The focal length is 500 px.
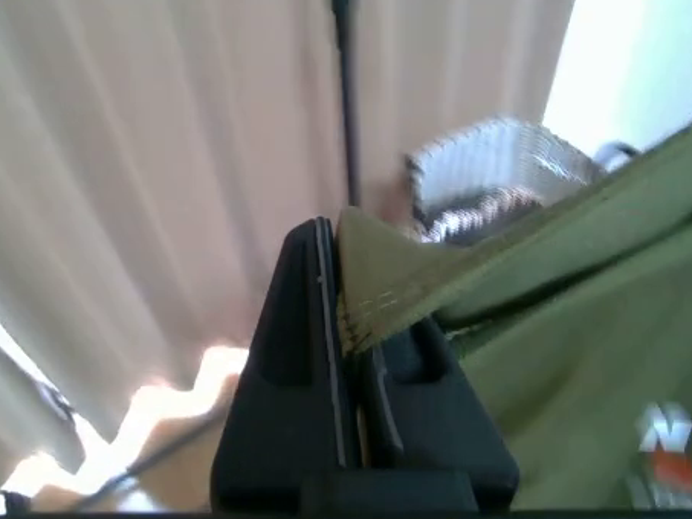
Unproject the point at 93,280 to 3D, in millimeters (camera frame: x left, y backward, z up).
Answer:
(428, -815, -35)

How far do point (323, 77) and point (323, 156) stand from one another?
15.8 centimetres

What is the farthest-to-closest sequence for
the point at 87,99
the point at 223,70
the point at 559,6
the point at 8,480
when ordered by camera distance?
the point at 559,6, the point at 8,480, the point at 223,70, the point at 87,99

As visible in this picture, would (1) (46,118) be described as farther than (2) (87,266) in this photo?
No

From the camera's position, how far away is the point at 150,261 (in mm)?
882

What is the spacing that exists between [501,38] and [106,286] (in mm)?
955

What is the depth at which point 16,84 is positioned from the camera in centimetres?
57.7

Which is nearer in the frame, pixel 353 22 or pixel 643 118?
pixel 353 22

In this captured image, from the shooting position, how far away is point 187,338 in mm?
1035

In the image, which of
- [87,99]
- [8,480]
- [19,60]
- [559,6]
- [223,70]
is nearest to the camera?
[19,60]

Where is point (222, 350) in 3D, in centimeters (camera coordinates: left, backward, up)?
(28.6, -113.5, -20.8)

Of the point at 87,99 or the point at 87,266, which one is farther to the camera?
the point at 87,266

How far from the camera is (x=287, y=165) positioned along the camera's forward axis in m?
0.95

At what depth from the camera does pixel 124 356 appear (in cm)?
96.8

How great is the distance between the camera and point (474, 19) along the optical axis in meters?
1.03

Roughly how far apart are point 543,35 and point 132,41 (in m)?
0.94

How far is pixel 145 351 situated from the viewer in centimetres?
97.0

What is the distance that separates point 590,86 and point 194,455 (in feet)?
4.19

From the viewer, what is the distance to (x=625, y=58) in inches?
48.14

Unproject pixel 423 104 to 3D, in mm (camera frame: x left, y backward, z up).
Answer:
(-160, -1075, 328)

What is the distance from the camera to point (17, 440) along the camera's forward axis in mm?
898

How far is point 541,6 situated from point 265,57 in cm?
68.6

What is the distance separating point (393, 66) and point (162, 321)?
65.9 cm
